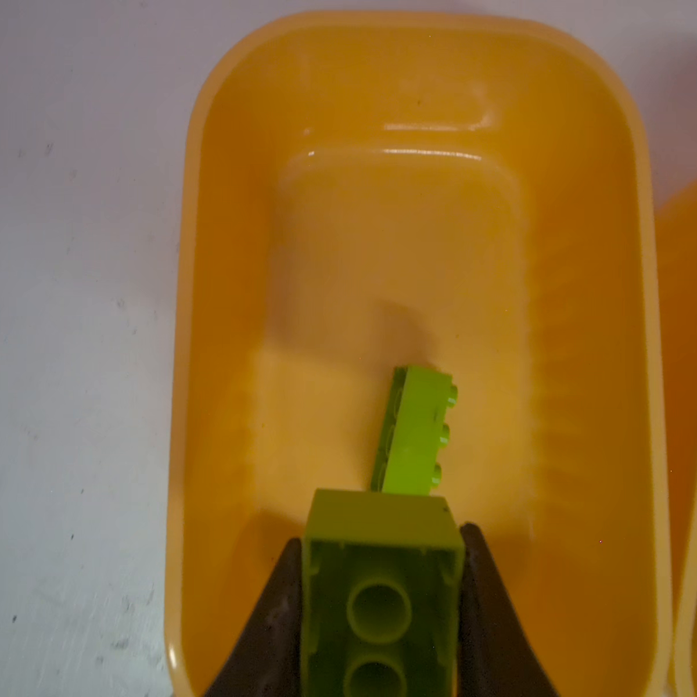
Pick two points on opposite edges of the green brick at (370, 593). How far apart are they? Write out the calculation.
Physical size ≈ 3.0 cm
Endpoints: (303, 593), (458, 595)
Size in the image = √((458 - 303)² + (595 - 593)²) = 155 px
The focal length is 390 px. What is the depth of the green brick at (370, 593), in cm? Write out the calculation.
Depth = focal length × physical size / size in the image = 390 × 3.0 / 155 = 7.5 cm
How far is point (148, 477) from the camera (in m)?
0.189
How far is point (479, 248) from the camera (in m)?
0.197
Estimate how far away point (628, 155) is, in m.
0.141
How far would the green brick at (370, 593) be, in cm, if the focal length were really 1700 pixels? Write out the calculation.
Depth = focal length × physical size / size in the image = 1700 × 3.0 / 155 = 32.9 cm
